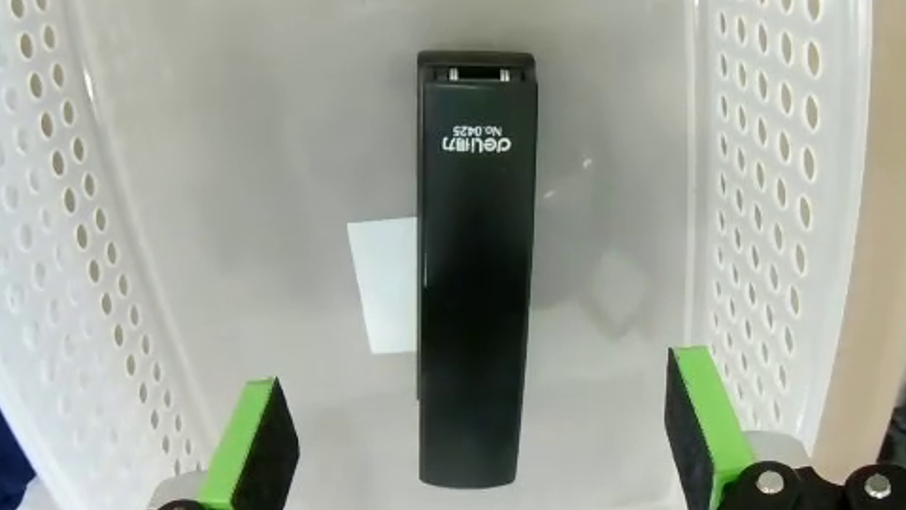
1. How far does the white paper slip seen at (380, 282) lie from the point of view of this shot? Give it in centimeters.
It's 22.1 cm away.
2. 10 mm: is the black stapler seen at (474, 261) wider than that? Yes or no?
yes
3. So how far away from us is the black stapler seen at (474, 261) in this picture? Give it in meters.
Estimated at 0.167 m.
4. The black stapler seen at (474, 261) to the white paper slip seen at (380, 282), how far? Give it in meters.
roughly 0.061 m
